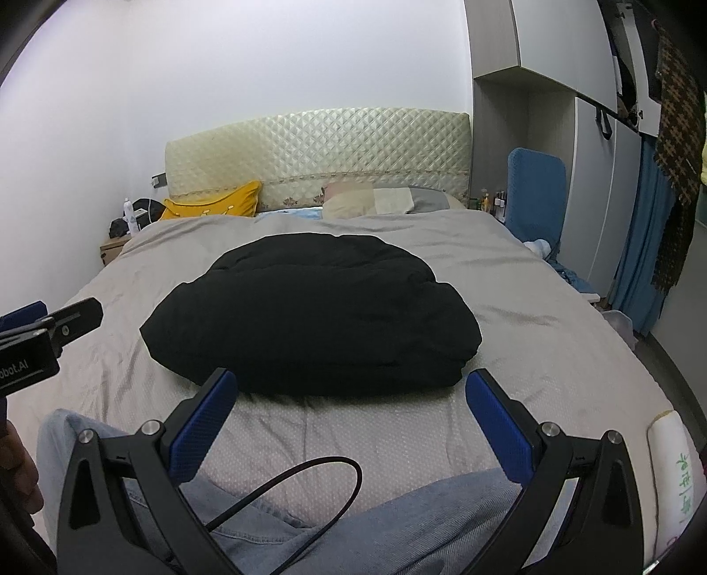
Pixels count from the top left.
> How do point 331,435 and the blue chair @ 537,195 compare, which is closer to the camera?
Point 331,435
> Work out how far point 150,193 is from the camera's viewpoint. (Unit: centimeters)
142.7 centimeters
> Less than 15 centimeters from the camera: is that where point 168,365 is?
No
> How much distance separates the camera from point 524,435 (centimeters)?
6.3 centimeters
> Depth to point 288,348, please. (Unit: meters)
0.338 meters
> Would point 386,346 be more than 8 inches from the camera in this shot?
Yes
